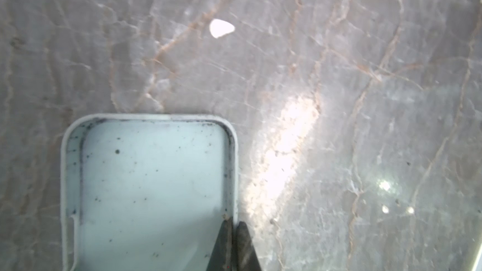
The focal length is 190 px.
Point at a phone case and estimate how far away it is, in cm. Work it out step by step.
Position in the image: (152, 189)
Opposite edges: (60, 202), (237, 202)
Apparent span = 237 − 60 = 177 px
Real span ≈ 8.2 cm
Distance from the camera = focal length × real span ÷ apparent span = 190 × 8.2 ÷ 177 = 8.8 cm
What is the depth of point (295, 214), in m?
0.108
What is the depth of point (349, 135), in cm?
11.5
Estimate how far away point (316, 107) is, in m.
0.110
